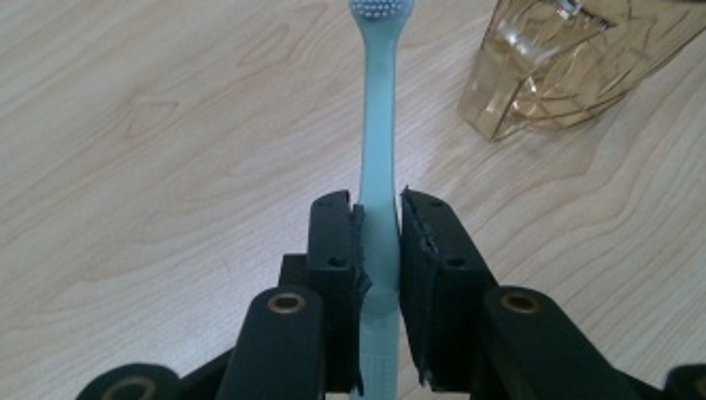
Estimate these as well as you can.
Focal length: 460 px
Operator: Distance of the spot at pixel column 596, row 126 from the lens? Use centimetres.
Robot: Approx. 24.1 cm
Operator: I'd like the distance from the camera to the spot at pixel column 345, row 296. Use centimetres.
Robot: Approx. 7.8 cm
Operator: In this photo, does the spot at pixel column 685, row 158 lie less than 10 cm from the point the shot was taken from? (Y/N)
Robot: N
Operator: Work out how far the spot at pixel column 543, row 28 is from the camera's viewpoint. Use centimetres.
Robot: Approx. 17.3 cm
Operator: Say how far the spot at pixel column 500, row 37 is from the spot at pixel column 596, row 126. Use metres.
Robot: Approx. 0.083 m
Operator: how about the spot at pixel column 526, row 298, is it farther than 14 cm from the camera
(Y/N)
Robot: N
